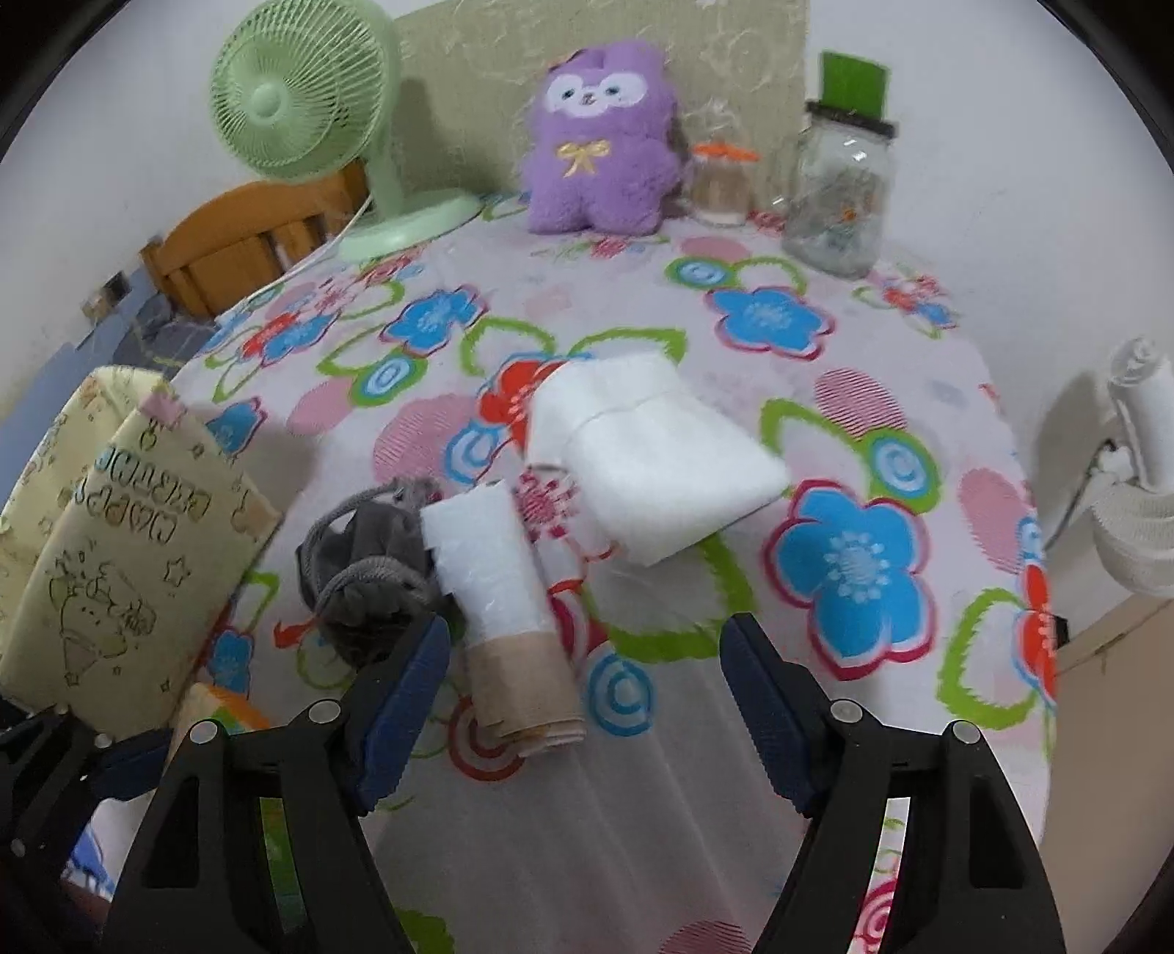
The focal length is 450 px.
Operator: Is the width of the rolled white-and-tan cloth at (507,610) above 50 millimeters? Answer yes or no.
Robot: No.
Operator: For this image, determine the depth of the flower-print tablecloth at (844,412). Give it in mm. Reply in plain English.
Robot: Around 200 millimeters.
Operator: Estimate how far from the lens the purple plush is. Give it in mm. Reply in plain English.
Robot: 281 millimeters or so.
